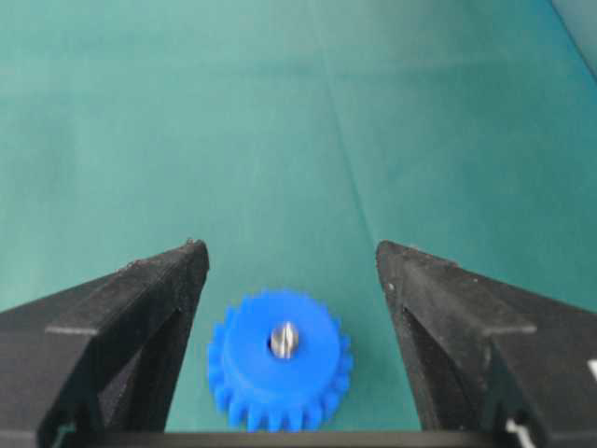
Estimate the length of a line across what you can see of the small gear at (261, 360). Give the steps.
True size ≈ 6.2 cm
Opposite edges: (208, 360), (352, 360)
Size in the image = 352 − 208 = 144 px
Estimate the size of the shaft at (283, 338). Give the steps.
True size ≈ 1.5 cm
Opposite edges: (283, 323), (283, 358)
Size in the image = 358 − 323 = 35 px
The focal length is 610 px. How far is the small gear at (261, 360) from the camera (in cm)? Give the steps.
Depth = focal length × true size / size in the image = 610 × 6.2 / 144 = 26.3 cm
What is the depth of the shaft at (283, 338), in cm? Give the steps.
Depth = focal length × true size / size in the image = 610 × 1.5 / 35 = 26.1 cm
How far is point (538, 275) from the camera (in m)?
0.333
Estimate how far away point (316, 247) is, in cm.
32.9
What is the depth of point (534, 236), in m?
0.346
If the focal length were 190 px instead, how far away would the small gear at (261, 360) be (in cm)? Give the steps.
Depth = focal length × true size / size in the image = 190 × 6.2 / 144 = 8.2 cm
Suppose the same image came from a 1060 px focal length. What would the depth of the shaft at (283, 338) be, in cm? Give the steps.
Depth = focal length × true size / size in the image = 1060 × 1.5 / 35 = 45.4 cm
